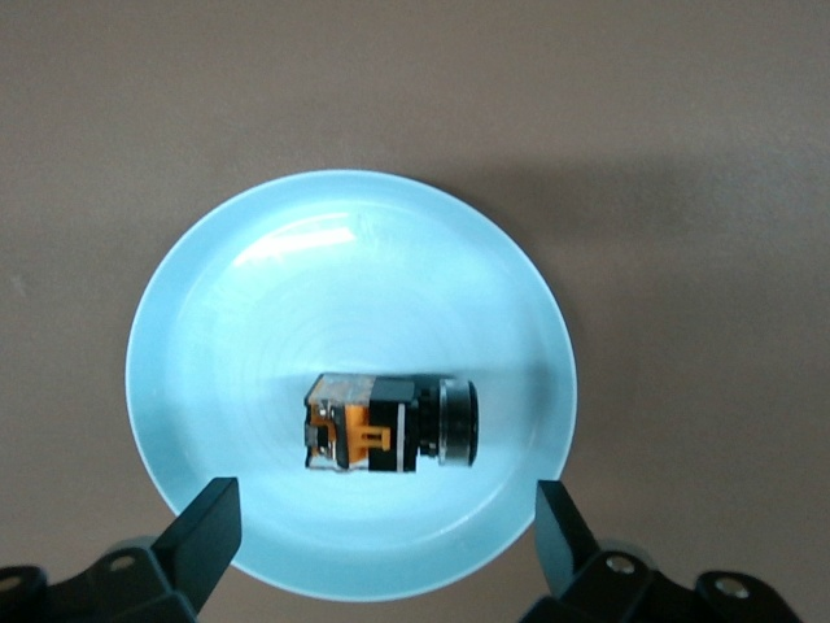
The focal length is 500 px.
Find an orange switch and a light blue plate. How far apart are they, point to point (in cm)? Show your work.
Orange switch: at (391, 425), depth ≈ 18.8 cm
Light blue plate: at (350, 221), depth ≈ 19.9 cm
Difference in the image plane ≈ 8.0 cm
Depth difference = 19.9 - 18.8 = 1.1 cm
Distance = sqrt(difference in the image plane^2 + depth difference^2) = sqrt(8.0^2 + 1.1^2) = 8.1 cm
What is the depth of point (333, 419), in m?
0.189
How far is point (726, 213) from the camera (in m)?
0.204
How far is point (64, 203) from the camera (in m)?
0.211
